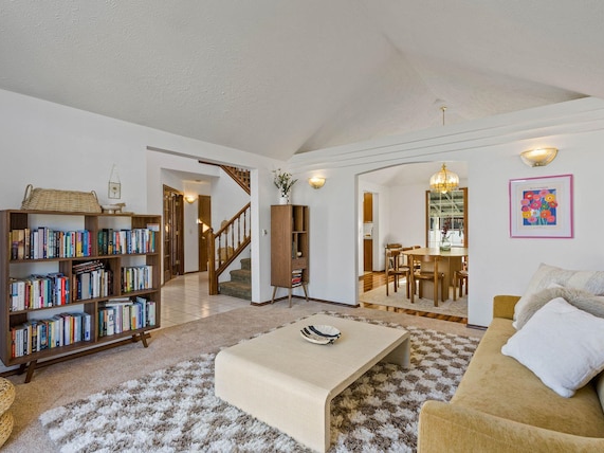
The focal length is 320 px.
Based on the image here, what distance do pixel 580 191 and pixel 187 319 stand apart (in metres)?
4.92

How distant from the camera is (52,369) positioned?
285 cm

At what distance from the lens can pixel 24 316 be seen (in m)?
2.85

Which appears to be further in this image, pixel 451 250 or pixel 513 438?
pixel 451 250

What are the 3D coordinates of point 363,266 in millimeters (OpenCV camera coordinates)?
(1591, 1025, 8130)

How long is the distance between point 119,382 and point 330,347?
173 centimetres

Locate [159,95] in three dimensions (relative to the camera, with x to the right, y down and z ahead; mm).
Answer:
(-1507, -1381, 3379)

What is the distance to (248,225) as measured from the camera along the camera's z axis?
269 inches

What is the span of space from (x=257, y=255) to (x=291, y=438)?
11.4 ft

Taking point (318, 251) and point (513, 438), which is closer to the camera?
point (513, 438)

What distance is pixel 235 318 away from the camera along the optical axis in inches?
173

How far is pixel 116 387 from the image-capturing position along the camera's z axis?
246cm

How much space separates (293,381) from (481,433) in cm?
107

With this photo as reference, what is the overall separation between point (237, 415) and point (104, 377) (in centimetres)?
138

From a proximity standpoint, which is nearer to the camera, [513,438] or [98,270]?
[513,438]

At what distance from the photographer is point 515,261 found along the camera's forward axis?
11.8ft

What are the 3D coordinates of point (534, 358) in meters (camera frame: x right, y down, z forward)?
(1.22, 0.69, 1.63)

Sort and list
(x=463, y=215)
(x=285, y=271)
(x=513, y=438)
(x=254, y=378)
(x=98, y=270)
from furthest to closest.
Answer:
(x=463, y=215) → (x=285, y=271) → (x=98, y=270) → (x=254, y=378) → (x=513, y=438)

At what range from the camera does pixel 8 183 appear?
283cm

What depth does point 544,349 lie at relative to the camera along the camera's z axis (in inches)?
63.2

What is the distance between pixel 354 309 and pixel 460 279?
2453 millimetres

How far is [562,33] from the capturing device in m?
2.13

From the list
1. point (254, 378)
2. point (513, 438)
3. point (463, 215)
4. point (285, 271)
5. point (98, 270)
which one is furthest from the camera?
point (463, 215)
